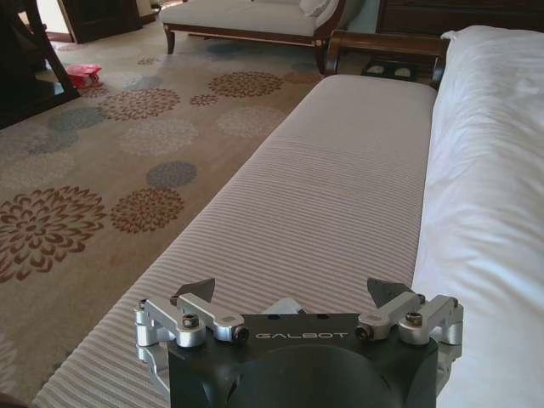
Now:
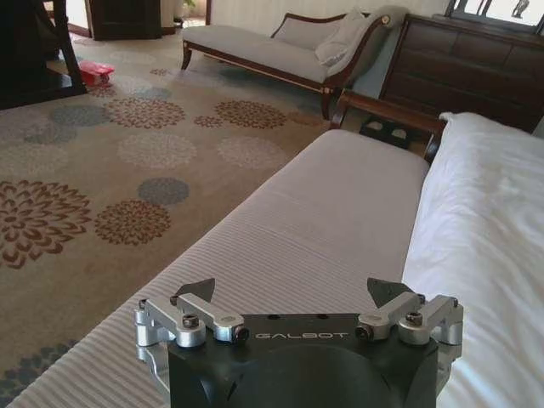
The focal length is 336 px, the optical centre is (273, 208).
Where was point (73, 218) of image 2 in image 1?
[89, 217]
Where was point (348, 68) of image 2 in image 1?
[337, 13]
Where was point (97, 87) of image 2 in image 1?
[89, 88]
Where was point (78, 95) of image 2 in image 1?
[72, 100]
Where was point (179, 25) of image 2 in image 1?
[158, 10]
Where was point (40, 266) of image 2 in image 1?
[67, 266]
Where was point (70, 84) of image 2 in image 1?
[61, 90]
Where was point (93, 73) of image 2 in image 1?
[82, 75]
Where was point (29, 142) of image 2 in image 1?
[34, 153]
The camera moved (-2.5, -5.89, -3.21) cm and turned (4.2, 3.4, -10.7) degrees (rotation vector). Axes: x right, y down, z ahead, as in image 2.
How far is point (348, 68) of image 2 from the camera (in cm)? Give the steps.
Match in image 1: (337, 13)
Lens distortion: small
Corrected for the turn = (337, 13) rotated by (-4.2, -3.4, 10.7) degrees = (346, 59)
Disparity in y = 59 - 68 = -9 px, too small to triangulate
Depth by eye ≈ 261.4 cm
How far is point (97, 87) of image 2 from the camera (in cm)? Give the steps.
Match in image 1: (89, 88)
Lens distortion: small
Corrected for the turn = (89, 88) rotated by (-4.2, -3.4, 10.7) degrees = (92, 78)
Disparity in y = 78 - 87 = -9 px, too small to triangulate
Depth by eye ≈ 259.3 cm
